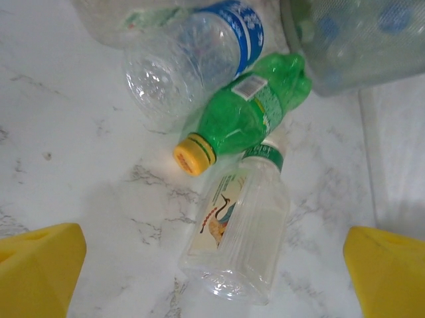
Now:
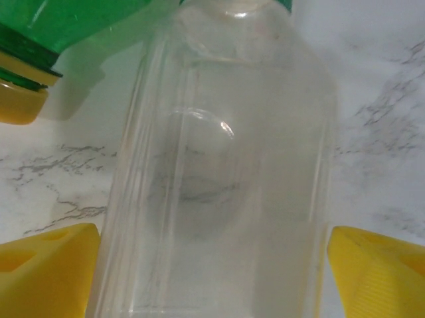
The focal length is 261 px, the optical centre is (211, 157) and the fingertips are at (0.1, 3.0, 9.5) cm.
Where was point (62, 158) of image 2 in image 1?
[187, 193]
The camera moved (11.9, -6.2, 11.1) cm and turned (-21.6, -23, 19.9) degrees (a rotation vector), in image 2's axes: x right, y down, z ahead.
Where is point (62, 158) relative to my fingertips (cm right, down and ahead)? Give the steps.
Same point in image 1: (187, 193)
Lens distortion: small
Without the rotation = (187, 193) rotated by (21.6, 23, -19.9) degrees = (291, 80)
Shift in x = 291 − 62 = 229 px
Pixels from centre = 291 − 211 = 80 px
Depth = (focal length × move right − pixels from centre × move ahead) ÷ shift = (261 × 11.9 − 80 × 11.1) ÷ 229 = (3105.9 − 888) ÷ 229 = 2217.9 ÷ 229 = 9.7 cm
Right of the camera = (x − centre x) × depth ÷ focal length = (62 − 211) × 9.7 ÷ 261 = -5.5 cm
Down from the camera = (y − centre y) × depth ÷ focal length = (158 − 157) × 9.7 ÷ 261 = 0.0 cm
Offset = (right, down, depth) − fingertips = (-5.5, 0.0, 9.7) − (0.1, 3.0, 9.5) = (-5.6, -3.0, 0.2) cm
Between the fingers? no
